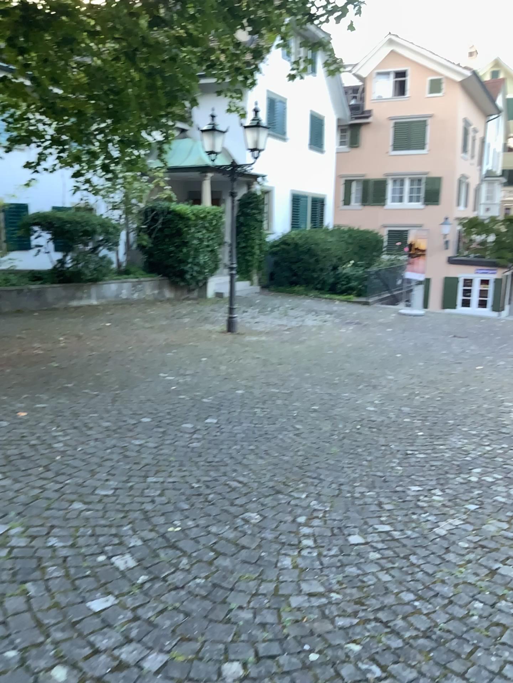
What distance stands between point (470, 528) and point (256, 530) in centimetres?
113

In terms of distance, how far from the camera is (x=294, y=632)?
82.3 inches

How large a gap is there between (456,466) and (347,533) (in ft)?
4.69

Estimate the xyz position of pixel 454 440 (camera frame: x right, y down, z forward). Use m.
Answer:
(1.59, 0.85, 4.57)

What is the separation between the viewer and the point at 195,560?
2.55 meters

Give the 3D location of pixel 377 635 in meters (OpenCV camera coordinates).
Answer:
(0.44, 1.10, 2.09)

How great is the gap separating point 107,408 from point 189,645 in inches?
121

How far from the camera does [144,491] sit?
3264 mm

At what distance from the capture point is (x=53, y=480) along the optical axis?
3.33 meters

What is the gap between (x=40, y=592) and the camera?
2.24 metres

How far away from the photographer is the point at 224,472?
3664mm

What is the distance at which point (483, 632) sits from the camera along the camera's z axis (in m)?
2.14

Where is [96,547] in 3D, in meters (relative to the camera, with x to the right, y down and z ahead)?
(-0.72, 0.97, 2.60)

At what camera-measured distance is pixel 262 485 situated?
3.47m

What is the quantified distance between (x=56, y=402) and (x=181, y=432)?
1239 millimetres

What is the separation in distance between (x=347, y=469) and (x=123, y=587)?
1.91 metres

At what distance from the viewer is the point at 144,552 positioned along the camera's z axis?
8.49 ft
